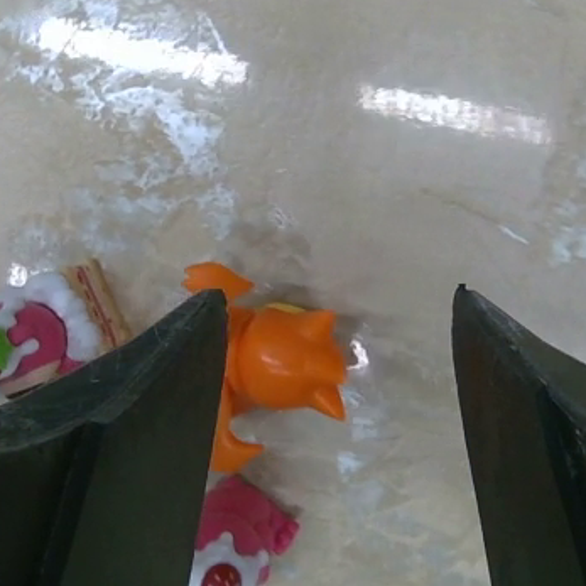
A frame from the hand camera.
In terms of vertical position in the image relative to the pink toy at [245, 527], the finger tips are further up.
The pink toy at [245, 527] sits 5.1 in from the gripper's fingertips.
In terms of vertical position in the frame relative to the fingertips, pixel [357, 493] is further down.
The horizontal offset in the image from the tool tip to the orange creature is 0.7 in left.
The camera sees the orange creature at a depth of 9.0 in.
